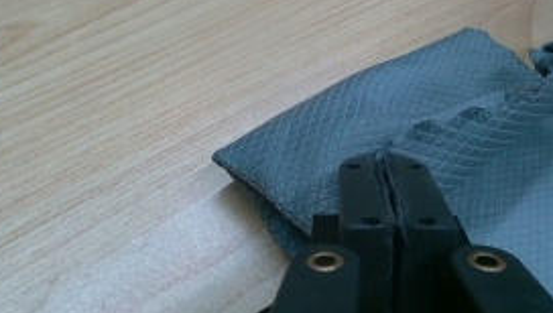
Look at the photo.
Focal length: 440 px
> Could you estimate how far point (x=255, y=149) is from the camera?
11cm
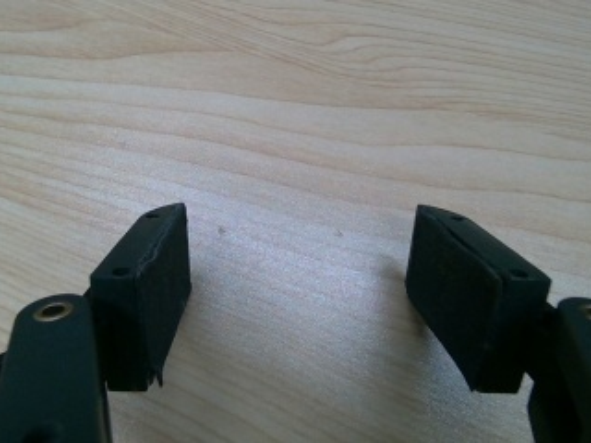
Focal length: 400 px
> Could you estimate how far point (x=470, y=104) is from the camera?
14cm
